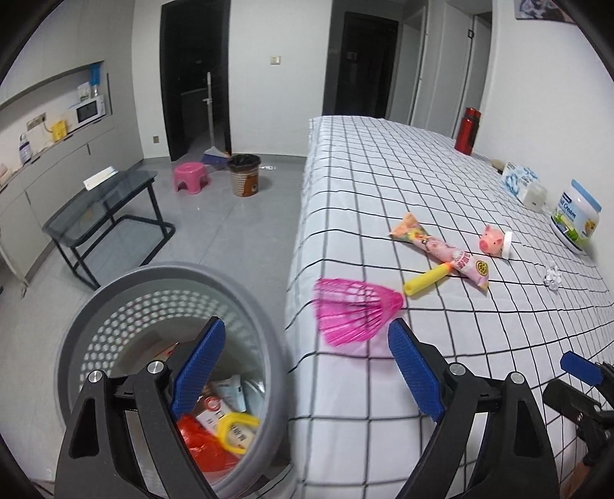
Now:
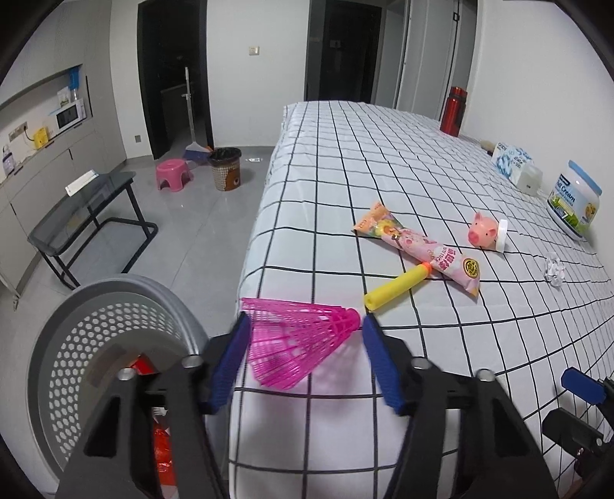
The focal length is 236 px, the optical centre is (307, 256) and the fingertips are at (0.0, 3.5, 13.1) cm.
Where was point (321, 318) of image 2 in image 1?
[374, 299]
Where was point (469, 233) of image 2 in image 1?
[480, 242]
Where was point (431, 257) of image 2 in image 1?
[451, 258]
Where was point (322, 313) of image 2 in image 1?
[375, 295]
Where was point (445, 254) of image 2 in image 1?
[462, 256]
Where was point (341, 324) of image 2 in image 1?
[389, 304]
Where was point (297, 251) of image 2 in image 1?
[348, 249]
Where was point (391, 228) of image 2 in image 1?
[420, 234]
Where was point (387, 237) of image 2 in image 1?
[417, 241]
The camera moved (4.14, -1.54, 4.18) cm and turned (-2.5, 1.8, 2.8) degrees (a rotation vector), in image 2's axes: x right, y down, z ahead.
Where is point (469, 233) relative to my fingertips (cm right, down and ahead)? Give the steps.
Same point in image 1: (480, 242)
Lens distortion: too large to triangulate
Estimated depth ≈ 22.0 cm
Right of the camera ≈ 18.2 cm
Down from the camera ≈ -2.6 cm
From the fingertips = (right, down, depth) - fingertips = (18.2, -2.6, 22.0) - (0.0, 3.5, 13.1) = (18.2, -6.1, 8.9) cm
If I closed now, would that point be between the fingertips? no
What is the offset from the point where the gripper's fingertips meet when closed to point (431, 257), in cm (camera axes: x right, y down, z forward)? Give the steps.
Same point in image 1: (451, 258)
Lens distortion: noticeable, but triangulation still works here
Without the rotation = (451, 258) rotated by (2.5, -1.8, -2.8) degrees = (441, 241)
Shift in y = 241 - 257 = -16 px
Pixels from centre = 241 - 256 = -15 px
Depth = (focal length × move down - pixels from centre × move ahead) / shift = (236 × (-1.54) - (-15) × 4.18) / (-16) = (-363.44 - (-62.7)) / (-16) = -300.74 / (-16) = 18.8 cm
Right of the camera ≈ 10.9 cm
Down from the camera ≈ 0.1 cm
From the fingertips = (right, down, depth) - fingertips = (10.9, 0.1, 18.8) - (0.0, 3.5, 13.1) = (10.9, -3.4, 5.7) cm
If I closed now, would that point be between the fingertips? no
